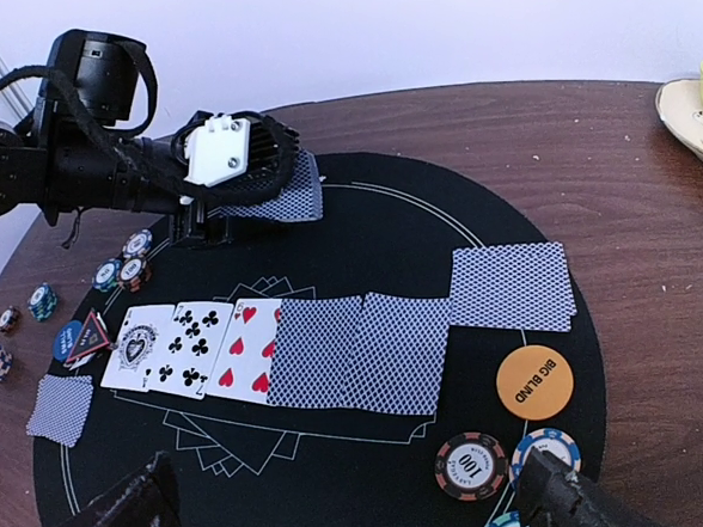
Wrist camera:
> What depth does the camera see point (218, 475) at?
(a) 234 mm (b) 376 mm
(a) 234 mm
> Is point (512, 146) in front of point (501, 282), as seen from the camera?
(a) No (b) Yes
(a) No
> Estimate depth: point (366, 323).
(a) 443 mm (b) 277 mm
(b) 277 mm
> Check whether the distance from the camera to point (567, 184) exceeds 100 mm.
(a) Yes (b) No
(a) Yes
